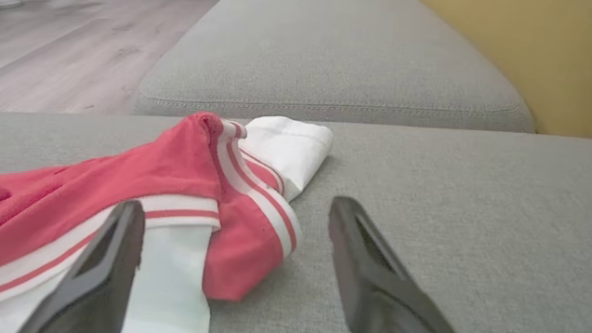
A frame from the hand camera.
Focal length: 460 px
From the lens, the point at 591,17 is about 57 cm away.
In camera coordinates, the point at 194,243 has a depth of 21 cm.
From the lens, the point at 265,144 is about 33 cm away.
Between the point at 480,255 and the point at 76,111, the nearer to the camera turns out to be the point at 480,255.
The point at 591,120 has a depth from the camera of 58 cm.
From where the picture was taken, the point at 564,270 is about 26 cm away.
